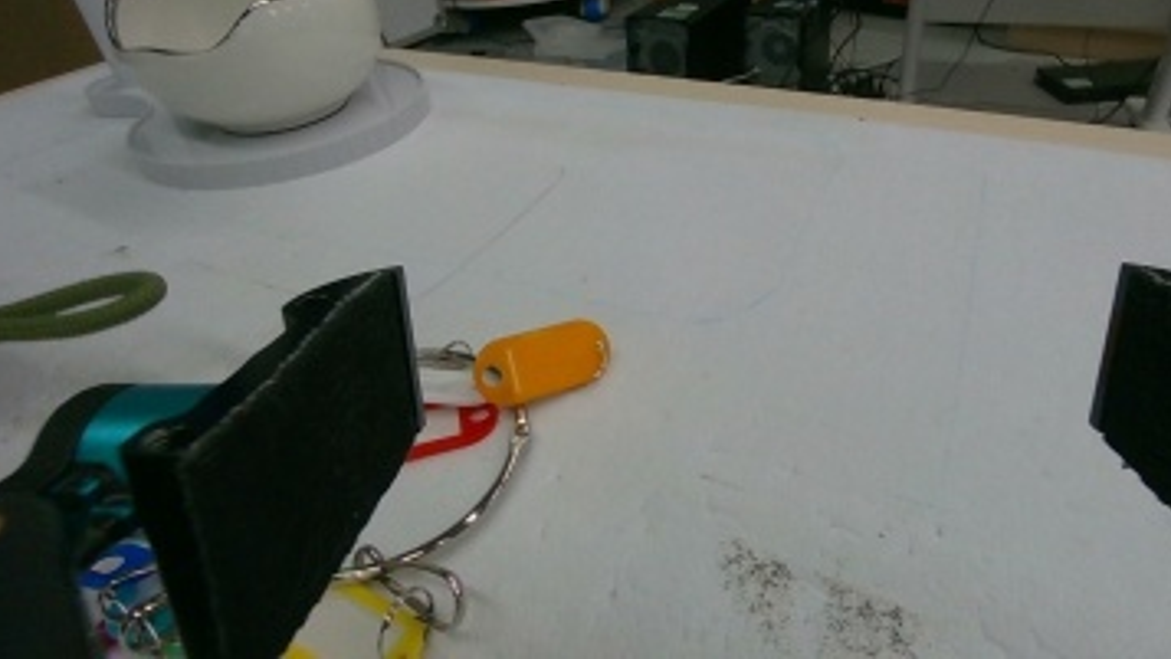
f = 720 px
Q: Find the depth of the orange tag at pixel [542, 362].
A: 0.230 meters.
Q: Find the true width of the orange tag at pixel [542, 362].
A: 0.021 meters.
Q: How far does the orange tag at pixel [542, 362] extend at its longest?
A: 0.043 meters.
